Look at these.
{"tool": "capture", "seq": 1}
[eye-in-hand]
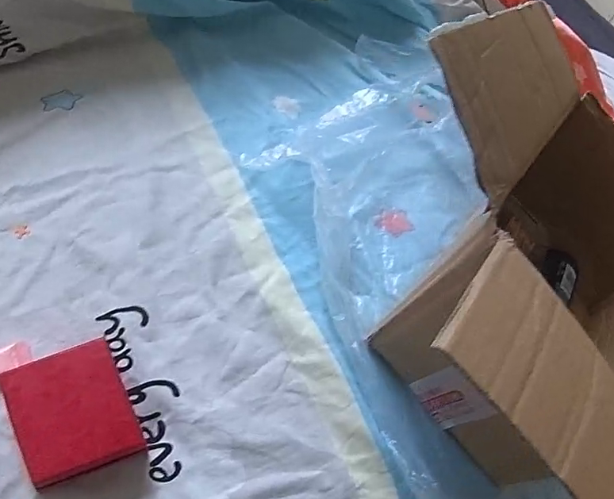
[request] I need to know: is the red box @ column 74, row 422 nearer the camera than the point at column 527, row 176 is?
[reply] yes
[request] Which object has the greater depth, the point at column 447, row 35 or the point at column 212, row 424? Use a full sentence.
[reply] Of the two, the point at column 447, row 35 and the point at column 212, row 424, the farther is the point at column 212, row 424.
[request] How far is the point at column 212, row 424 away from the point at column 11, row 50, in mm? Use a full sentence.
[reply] In the real scene, the point at column 212, row 424 and the point at column 11, row 50 are separated by 374 mm, point to point.
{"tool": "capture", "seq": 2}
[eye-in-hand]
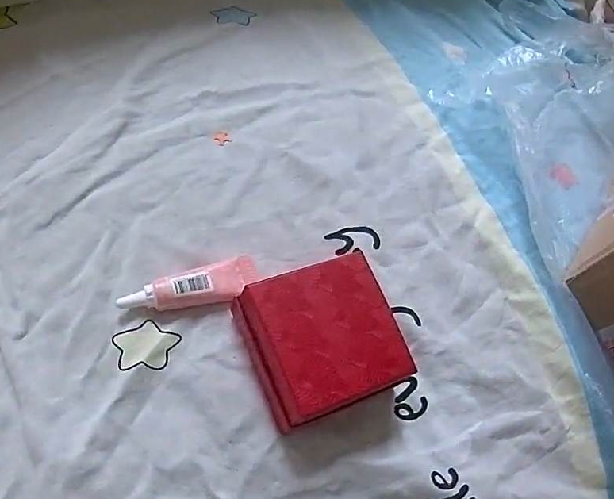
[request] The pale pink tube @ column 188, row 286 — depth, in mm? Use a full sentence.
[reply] The picture puts the pale pink tube @ column 188, row 286 at a depth of 243 mm.
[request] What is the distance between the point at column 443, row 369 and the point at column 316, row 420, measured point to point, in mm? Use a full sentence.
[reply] The point at column 443, row 369 and the point at column 316, row 420 are 85 mm apart.
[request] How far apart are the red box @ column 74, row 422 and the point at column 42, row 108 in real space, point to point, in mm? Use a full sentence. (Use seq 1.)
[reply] The real-world distance between the red box @ column 74, row 422 and the point at column 42, row 108 is approximately 282 mm.
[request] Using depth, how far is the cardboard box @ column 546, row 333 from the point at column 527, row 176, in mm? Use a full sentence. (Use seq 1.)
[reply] Measured in 3D, the distance from the cardboard box @ column 546, row 333 to the point at column 527, row 176 is 294 mm.
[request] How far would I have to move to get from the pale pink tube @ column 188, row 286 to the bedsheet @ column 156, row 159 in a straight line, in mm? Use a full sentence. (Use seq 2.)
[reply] The vector from the pale pink tube @ column 188, row 286 to the bedsheet @ column 156, row 159 has a length of 92 mm.
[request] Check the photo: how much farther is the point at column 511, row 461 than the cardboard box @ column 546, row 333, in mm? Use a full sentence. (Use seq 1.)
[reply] The additional distance from the camera to the point at column 511, row 461, beyond the cardboard box @ column 546, row 333, is 109 mm.
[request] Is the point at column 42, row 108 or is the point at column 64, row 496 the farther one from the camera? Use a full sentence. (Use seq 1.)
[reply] Measured from the camera, the farther of the point at column 42, row 108 and the point at column 64, row 496 is the point at column 42, row 108.
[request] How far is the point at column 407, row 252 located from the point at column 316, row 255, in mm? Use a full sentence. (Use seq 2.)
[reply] The point at column 407, row 252 and the point at column 316, row 255 sit about 60 mm from each other.
